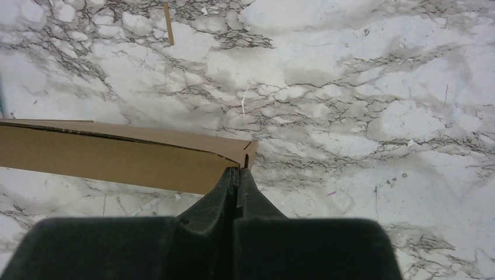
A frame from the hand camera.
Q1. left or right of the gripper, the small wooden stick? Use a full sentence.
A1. Relative to my fingers, the small wooden stick is on my left.

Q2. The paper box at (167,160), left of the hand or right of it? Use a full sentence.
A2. To reach the paper box, the hand has to go left.

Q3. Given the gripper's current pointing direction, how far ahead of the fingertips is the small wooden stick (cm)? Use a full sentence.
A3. The fingertips would draw level with the small wooden stick after a forward move of 22.3 centimeters.

